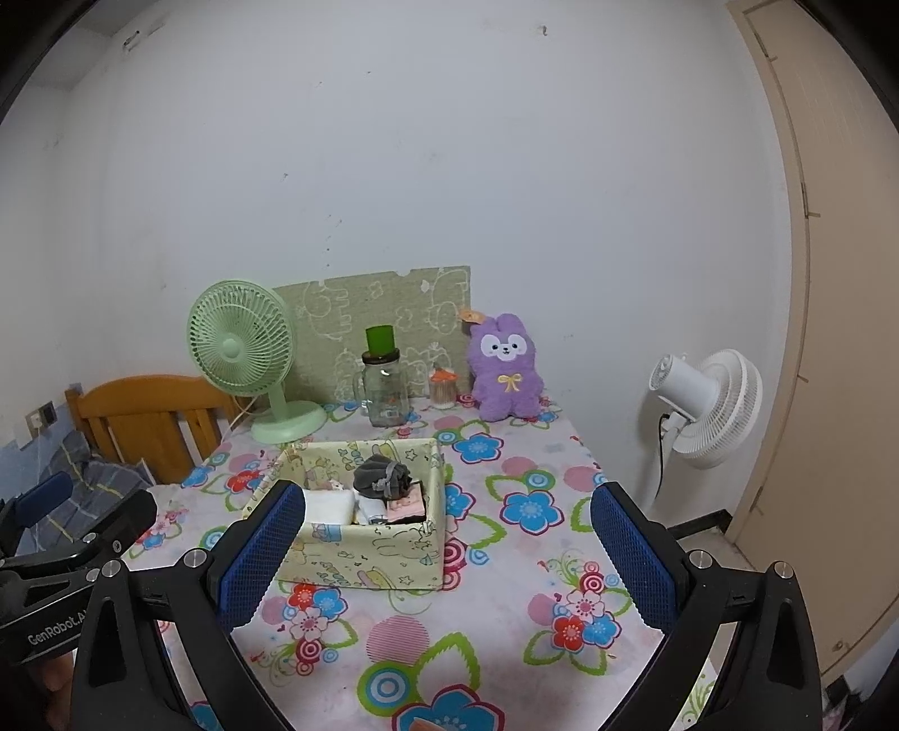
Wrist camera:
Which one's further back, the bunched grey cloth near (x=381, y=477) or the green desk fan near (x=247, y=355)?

Looks like the green desk fan.

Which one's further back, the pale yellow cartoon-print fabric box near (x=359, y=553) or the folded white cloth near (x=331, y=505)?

Looks like the folded white cloth.

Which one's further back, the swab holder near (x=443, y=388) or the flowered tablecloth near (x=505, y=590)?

Looks like the swab holder.

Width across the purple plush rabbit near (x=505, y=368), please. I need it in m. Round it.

Something like 0.12 metres.

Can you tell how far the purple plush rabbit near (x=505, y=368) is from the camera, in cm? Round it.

Maybe 64 centimetres.

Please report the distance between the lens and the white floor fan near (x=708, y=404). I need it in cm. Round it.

60 centimetres from the camera.

